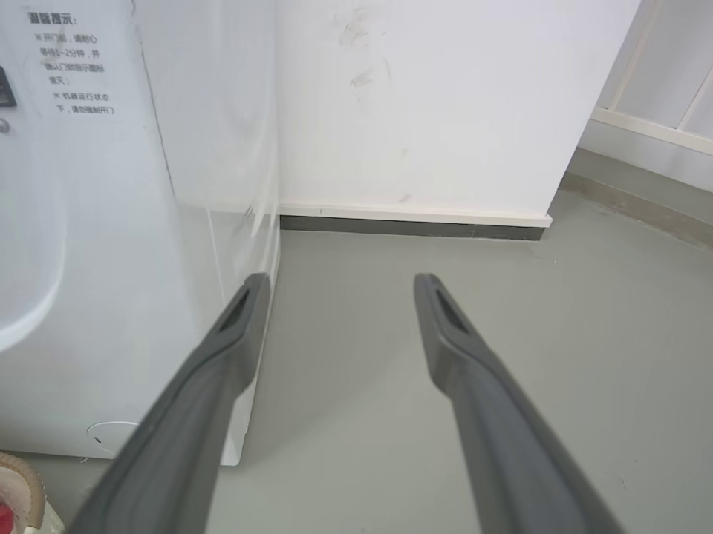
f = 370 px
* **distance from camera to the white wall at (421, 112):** 31.4 inches
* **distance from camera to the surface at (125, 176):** 8.2 inches
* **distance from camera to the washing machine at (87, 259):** 9.7 inches
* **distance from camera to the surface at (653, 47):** 44.4 inches
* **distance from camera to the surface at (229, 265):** 14.5 inches
